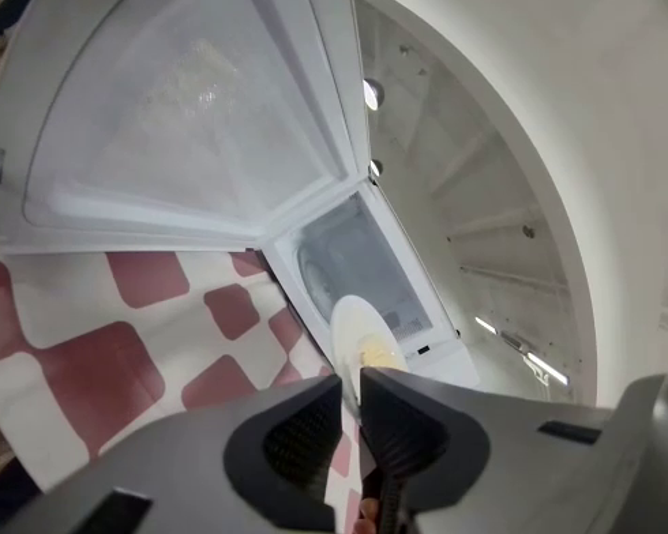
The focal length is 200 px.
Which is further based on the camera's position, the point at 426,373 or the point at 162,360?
the point at 426,373

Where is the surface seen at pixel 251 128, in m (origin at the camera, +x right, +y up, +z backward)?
(-0.059, 0.099, -0.126)

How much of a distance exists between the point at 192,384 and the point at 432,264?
17.912ft

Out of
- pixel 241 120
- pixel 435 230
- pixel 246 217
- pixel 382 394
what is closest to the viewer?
pixel 382 394

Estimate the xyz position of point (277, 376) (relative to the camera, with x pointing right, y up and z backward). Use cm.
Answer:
(-7.7, -14.7, -25.1)

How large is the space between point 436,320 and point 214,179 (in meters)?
0.369

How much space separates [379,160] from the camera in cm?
459.7

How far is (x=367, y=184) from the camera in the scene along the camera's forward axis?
323 millimetres

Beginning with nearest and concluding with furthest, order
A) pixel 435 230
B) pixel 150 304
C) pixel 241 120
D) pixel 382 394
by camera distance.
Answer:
pixel 382 394, pixel 241 120, pixel 150 304, pixel 435 230

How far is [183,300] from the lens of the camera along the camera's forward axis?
186 millimetres

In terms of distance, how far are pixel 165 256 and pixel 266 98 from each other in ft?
0.618

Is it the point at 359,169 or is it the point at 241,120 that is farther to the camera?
the point at 359,169

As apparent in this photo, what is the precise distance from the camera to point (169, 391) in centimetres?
12.4

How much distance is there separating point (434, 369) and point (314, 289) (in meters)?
0.264

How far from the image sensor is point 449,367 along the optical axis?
30.6cm

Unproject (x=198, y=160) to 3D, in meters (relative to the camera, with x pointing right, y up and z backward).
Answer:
(-0.097, 0.077, -0.124)

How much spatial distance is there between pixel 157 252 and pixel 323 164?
21.0 centimetres

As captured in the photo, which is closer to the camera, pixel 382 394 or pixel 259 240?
pixel 382 394

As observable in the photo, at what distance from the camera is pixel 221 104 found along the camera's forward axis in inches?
3.66

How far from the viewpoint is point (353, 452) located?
283 mm

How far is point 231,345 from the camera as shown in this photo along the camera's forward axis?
0.702 ft

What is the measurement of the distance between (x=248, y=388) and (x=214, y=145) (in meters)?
0.235

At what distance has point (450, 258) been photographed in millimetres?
4827
